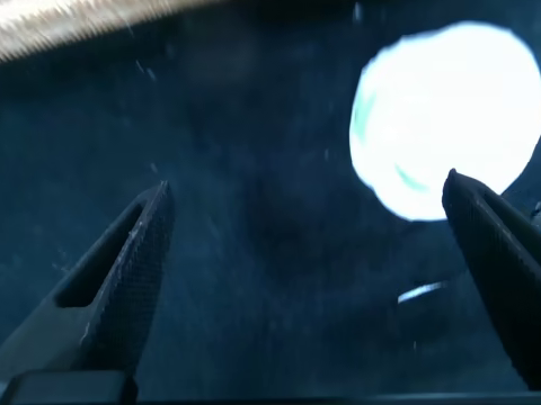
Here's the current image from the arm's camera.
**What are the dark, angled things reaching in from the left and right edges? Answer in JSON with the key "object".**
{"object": "gripper fingers"}

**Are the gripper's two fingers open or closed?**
The gripper's fingers are open, with a wide gap between them.

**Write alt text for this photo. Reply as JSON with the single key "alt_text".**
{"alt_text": "View from a gripper with two dark fingers over a dark surface, with a bright white round object at the upper right."}

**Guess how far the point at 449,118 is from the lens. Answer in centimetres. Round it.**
about 18 cm

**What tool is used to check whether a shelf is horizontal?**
A spirit level

